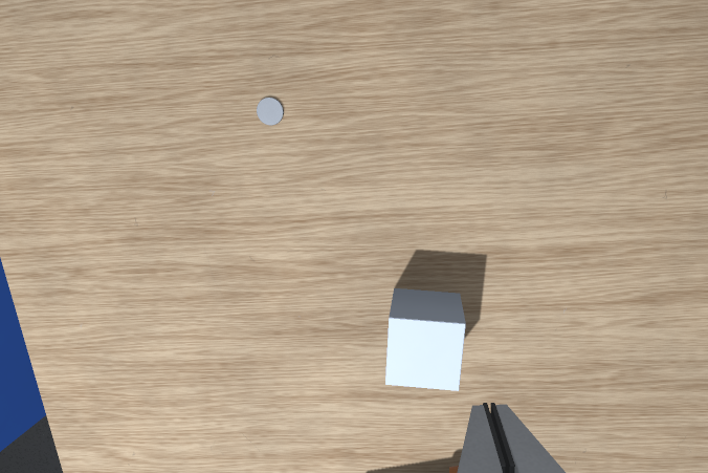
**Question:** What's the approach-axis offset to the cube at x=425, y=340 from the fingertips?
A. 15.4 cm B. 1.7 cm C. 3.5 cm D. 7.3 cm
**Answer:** A

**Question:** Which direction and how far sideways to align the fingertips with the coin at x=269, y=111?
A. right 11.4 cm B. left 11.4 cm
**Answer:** B

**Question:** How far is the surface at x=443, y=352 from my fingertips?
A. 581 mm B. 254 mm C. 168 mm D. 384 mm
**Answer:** C

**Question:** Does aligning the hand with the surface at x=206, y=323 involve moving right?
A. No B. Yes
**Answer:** A

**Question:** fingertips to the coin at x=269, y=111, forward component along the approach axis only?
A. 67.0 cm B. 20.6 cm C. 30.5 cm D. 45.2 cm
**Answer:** B

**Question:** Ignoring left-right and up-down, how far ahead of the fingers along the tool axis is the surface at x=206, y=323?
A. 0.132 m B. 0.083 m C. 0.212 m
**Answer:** C

